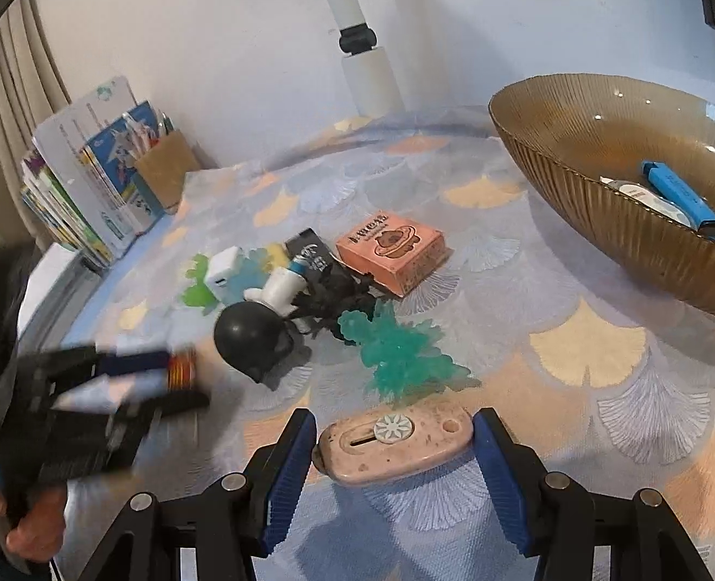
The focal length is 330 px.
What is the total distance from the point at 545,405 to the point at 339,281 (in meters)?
0.118

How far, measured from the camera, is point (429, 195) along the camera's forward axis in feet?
0.810

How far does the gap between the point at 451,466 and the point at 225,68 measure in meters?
0.545

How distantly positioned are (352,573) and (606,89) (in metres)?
0.364

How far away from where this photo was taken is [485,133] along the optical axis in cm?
27.0

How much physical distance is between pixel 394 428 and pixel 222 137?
21.58 inches

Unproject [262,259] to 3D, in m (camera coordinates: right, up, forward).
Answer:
(-0.068, 0.023, 0.231)

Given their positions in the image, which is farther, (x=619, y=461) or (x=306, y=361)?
(x=306, y=361)

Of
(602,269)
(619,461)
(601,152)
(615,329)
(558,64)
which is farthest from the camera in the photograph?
(558,64)

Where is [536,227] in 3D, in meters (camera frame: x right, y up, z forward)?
(0.111, 0.042, 0.187)

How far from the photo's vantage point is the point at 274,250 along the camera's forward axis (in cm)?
24.8

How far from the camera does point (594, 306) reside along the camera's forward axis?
13.4 centimetres

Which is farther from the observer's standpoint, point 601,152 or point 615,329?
point 601,152

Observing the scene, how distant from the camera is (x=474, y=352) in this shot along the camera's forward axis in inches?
5.65

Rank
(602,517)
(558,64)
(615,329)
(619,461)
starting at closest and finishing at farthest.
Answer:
(602,517), (619,461), (615,329), (558,64)

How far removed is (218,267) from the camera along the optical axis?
23.1 cm

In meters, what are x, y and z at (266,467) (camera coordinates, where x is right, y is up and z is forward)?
(-0.026, -0.047, 0.080)

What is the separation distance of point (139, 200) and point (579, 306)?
627mm

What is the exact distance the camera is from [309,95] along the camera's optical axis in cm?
39.8

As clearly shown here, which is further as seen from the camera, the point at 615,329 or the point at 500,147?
the point at 500,147

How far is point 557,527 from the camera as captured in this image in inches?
1.84

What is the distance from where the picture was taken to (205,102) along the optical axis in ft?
1.459

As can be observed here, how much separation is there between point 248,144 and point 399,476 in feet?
1.730
